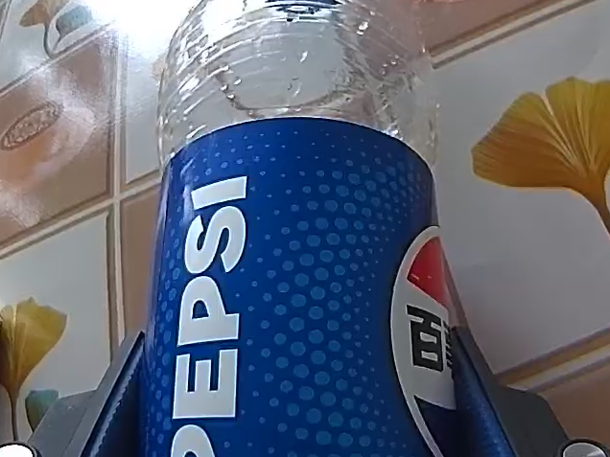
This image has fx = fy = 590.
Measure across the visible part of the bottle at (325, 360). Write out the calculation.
Actual span ≈ 5.3 cm
Endpoints: (144, 360), (449, 360)
Apparent span = 449 - 144 = 305 px
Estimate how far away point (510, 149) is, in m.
0.15
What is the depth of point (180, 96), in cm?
12.2
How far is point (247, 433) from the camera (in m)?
0.08
